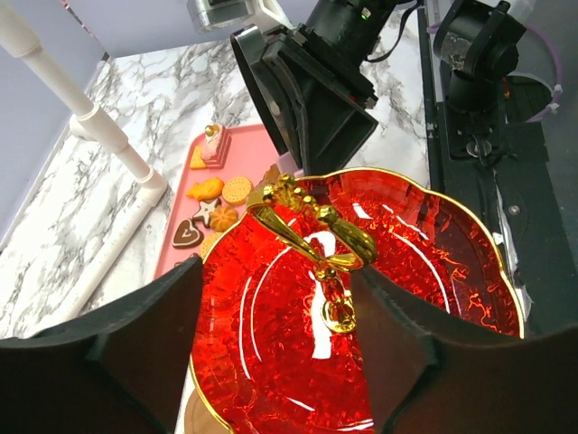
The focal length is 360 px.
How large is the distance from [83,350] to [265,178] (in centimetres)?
47.5

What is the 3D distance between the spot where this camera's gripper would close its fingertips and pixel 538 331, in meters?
0.34

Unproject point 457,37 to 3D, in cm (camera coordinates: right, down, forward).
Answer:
(19.3, -21.4, 40.7)

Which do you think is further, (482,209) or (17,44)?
(482,209)

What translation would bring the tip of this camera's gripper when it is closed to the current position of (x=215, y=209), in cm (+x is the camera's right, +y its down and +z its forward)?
(-10.6, -3.7, 37.3)

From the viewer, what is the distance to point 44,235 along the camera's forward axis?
0.61m

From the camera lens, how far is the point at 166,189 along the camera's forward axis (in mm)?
580

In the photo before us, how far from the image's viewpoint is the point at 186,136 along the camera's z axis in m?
0.64

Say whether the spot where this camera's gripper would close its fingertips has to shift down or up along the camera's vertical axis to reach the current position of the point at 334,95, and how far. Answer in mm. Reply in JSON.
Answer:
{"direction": "up", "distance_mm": 113}

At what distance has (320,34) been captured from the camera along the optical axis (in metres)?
0.27

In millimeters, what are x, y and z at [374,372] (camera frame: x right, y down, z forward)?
(25, 46, 108)

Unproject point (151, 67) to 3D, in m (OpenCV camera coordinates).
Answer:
(-0.314, -0.344, 0.784)

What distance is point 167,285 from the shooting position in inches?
4.37

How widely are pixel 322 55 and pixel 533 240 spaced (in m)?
0.33

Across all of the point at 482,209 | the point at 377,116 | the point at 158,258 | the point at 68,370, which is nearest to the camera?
the point at 68,370

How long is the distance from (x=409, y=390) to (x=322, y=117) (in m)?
0.23

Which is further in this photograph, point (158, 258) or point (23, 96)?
point (23, 96)

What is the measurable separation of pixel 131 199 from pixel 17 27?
0.957ft

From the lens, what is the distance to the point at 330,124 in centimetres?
27.8

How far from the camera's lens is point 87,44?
2.740ft

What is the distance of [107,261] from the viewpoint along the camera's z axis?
52.0cm

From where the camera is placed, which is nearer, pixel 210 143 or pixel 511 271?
pixel 511 271

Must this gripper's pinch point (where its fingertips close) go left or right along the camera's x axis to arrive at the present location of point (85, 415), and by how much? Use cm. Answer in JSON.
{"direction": "left", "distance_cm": 3.3}

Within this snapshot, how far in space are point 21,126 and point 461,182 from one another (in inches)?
31.22

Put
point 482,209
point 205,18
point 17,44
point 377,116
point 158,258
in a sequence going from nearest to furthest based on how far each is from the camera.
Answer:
point 205,18 → point 17,44 → point 482,209 → point 158,258 → point 377,116

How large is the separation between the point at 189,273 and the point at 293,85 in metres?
0.17

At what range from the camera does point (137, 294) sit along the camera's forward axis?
0.337 feet
